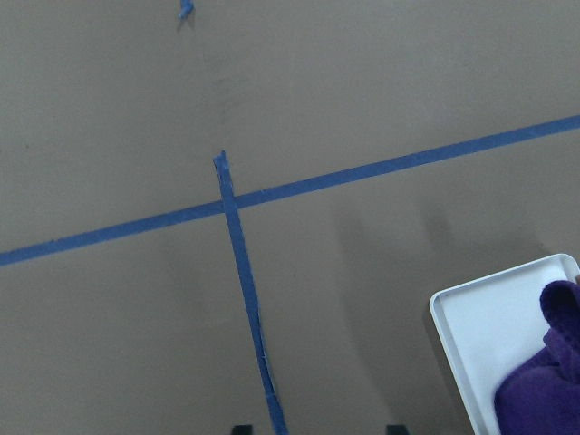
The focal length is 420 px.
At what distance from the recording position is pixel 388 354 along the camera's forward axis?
0.317m

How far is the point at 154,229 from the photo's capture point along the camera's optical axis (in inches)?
13.46

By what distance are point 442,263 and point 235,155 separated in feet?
0.612

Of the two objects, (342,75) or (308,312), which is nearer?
(308,312)

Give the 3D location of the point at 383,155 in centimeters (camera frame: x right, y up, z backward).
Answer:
(7.6, 5.3, -34.3)

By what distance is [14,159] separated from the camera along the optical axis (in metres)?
0.360

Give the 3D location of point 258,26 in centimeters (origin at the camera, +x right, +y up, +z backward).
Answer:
(-2.8, 17.0, -37.0)

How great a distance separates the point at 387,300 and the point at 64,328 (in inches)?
10.01

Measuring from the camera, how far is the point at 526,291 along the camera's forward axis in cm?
31.7

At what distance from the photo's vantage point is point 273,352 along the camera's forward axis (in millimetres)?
321

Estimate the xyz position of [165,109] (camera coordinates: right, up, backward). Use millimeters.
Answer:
(-107, 95, -360)

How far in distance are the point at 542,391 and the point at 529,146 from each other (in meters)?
0.185

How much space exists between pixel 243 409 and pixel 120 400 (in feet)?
0.312

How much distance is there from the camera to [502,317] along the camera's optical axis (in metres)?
0.315

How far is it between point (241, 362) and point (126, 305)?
0.102m

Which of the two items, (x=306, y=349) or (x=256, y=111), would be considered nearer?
(x=306, y=349)

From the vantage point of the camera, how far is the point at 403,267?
32.7 centimetres

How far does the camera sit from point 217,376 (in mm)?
320

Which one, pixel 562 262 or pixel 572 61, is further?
pixel 572 61

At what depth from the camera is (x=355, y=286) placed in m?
0.326

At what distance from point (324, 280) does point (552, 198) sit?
7.47 inches
